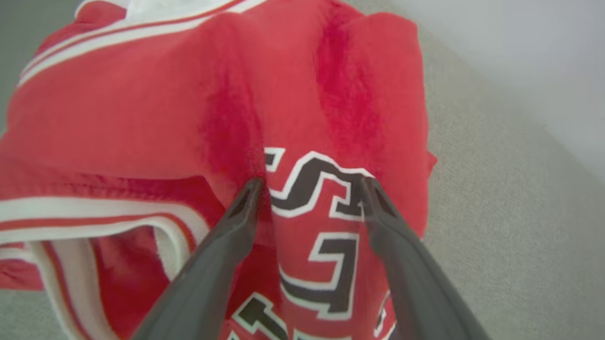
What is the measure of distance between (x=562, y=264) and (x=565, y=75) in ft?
0.99

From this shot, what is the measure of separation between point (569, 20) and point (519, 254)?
1.060 feet

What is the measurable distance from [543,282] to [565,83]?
0.34 metres

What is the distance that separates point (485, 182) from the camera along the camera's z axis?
0.24 meters

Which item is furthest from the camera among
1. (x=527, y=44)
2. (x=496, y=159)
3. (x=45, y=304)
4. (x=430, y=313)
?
(x=527, y=44)

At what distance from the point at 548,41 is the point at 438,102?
24.5 cm

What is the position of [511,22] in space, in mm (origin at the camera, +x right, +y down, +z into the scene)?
(298, -211, 331)

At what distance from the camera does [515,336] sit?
0.21m

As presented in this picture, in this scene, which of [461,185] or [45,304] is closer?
[45,304]

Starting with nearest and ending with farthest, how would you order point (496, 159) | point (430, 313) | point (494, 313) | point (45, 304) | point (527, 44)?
1. point (430, 313)
2. point (45, 304)
3. point (494, 313)
4. point (496, 159)
5. point (527, 44)

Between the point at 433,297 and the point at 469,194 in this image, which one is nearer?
the point at 433,297

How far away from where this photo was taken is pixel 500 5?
0.32 m

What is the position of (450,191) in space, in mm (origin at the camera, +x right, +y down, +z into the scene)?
(142, 21, 228)

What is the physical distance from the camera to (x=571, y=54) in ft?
1.07

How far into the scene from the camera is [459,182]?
0.767ft

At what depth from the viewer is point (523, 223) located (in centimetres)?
24.4

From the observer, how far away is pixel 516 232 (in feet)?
0.78

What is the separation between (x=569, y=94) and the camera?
37.4 cm

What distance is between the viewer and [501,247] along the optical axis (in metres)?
0.23

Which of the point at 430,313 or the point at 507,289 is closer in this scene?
the point at 430,313

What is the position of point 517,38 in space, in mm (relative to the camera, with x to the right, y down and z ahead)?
(319, -195, 343)

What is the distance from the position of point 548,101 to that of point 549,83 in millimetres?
43

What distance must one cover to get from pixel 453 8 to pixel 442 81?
163 mm
